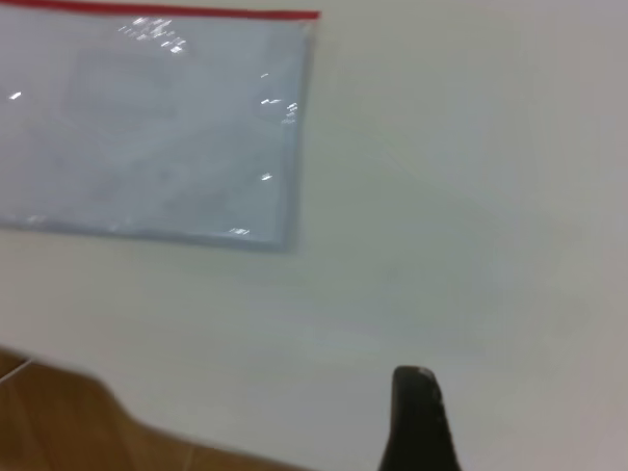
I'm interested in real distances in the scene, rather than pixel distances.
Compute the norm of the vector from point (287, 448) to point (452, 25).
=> 418 mm.
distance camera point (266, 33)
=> 580 mm.
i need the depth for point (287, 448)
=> 430 mm.
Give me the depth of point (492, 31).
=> 612 mm.
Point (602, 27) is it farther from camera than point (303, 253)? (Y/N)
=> Y.
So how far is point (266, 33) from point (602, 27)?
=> 331 mm.
